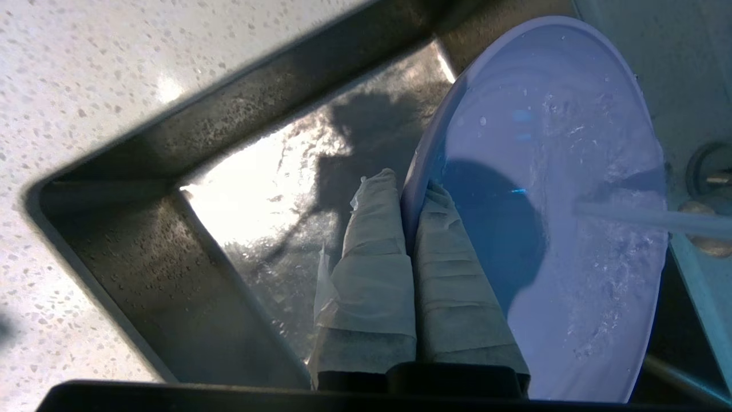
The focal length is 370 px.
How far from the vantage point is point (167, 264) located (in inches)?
13.26

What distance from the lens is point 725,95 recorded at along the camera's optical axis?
12.35 inches

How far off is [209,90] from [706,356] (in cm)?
53.3

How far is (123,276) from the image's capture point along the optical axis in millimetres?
267

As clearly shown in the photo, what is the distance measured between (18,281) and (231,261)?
24.2 centimetres

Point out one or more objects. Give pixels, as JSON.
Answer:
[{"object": "lilac plate", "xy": [548, 189]}]

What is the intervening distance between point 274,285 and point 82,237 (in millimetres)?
250

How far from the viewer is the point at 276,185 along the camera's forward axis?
457 mm

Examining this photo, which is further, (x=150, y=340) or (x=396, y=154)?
(x=396, y=154)

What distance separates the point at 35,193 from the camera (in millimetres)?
224

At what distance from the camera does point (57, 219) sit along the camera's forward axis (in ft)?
0.781

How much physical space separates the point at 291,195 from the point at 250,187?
50mm

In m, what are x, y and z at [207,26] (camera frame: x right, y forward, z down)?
(-0.099, 0.228, -0.113)

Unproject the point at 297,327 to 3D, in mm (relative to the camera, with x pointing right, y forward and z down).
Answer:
(-92, 489, 161)

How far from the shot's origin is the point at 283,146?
452 mm

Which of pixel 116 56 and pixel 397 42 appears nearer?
pixel 116 56

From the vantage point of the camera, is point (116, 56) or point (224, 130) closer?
point (116, 56)

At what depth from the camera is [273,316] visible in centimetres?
48.0
